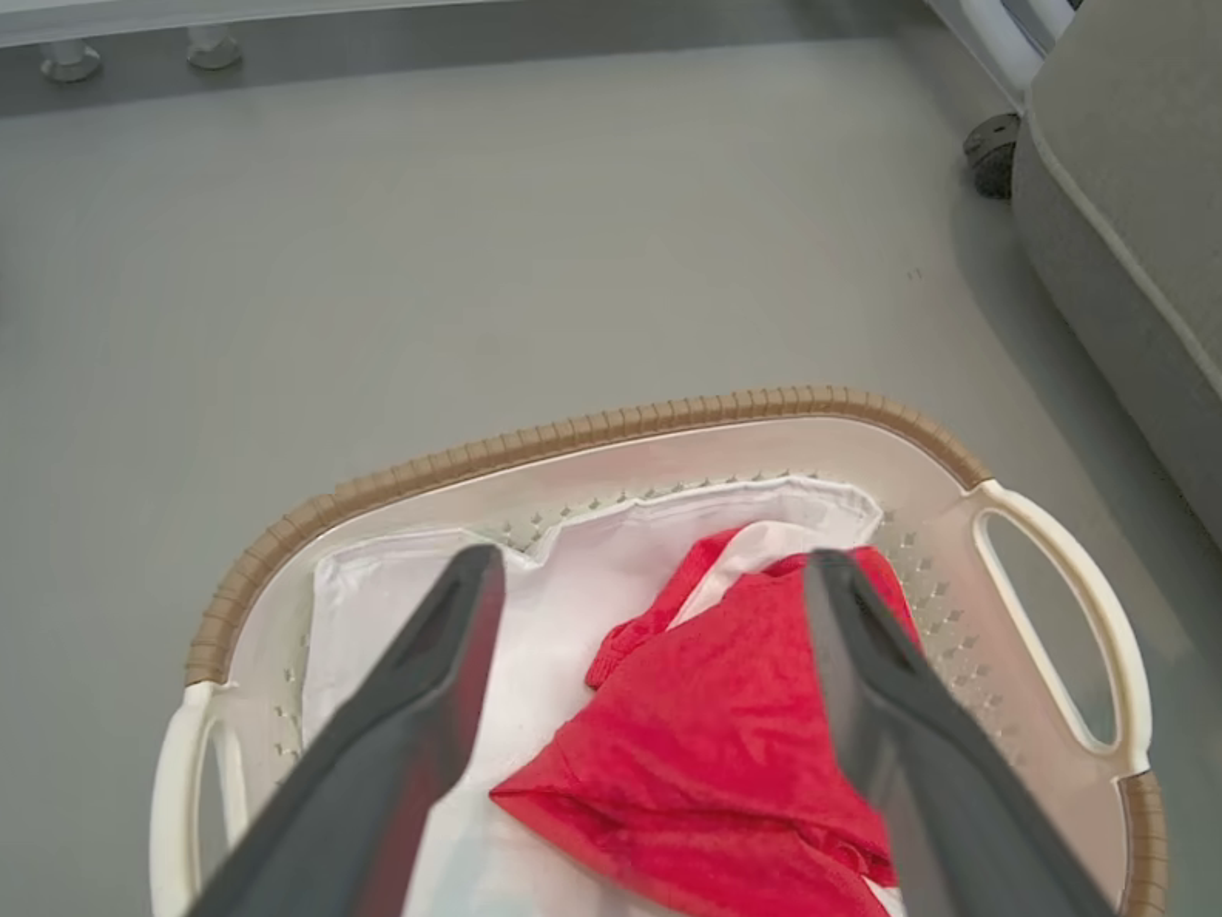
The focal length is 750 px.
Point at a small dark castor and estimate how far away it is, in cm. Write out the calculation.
Position in the image: (991, 141)
Edge pixels: (983, 195), (994, 115)
Apparent size = √((994 − 983)² + (195 − 115)²) = 81 px
True size ≈ 6.0 cm
Depth = focal length × true size / apparent size = 750 × 6.0 / 81 = 55.6 cm
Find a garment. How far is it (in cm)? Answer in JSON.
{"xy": [682, 789], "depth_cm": 27.4}
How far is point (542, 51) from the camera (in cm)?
59.0
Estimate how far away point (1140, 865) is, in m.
0.241
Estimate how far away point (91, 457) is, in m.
0.402
